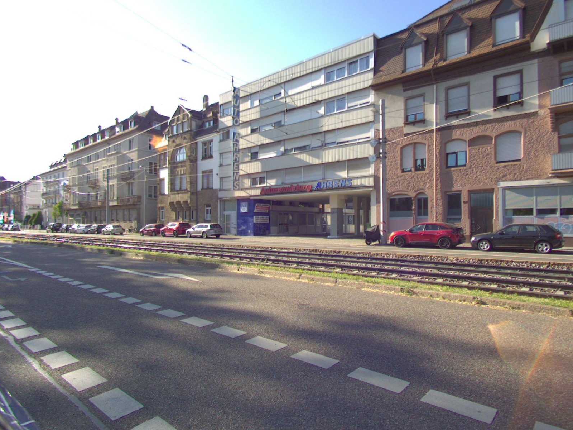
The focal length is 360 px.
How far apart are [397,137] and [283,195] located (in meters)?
11.9

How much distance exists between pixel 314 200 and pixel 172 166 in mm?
20259

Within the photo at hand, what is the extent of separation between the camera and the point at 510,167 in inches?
875

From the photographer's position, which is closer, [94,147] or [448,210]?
[448,210]

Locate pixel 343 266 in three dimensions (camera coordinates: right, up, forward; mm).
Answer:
(1887, -1646, 11916)

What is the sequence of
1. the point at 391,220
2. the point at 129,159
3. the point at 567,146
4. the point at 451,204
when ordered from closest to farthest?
the point at 567,146
the point at 451,204
the point at 391,220
the point at 129,159

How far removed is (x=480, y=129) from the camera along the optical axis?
23.4 metres

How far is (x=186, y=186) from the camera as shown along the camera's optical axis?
43.9 metres

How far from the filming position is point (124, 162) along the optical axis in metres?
57.6

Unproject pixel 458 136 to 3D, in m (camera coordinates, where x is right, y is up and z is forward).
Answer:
(11.57, 5.13, 24.25)

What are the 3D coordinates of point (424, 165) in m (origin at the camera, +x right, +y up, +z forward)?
(12.04, 4.18, 31.28)

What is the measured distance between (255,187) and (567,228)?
1013 inches

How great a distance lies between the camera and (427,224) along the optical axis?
836 inches

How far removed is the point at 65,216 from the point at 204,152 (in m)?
53.5

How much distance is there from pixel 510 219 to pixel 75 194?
7335 centimetres

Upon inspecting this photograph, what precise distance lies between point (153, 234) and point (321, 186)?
73.6 feet

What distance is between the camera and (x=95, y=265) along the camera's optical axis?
1170 cm

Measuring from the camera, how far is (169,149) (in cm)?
4646

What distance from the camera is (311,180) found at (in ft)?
107

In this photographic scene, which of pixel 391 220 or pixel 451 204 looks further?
pixel 391 220

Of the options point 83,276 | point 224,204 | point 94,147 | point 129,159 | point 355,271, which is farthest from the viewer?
point 94,147

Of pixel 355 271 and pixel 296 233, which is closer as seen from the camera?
pixel 355 271

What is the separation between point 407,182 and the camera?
26463 millimetres
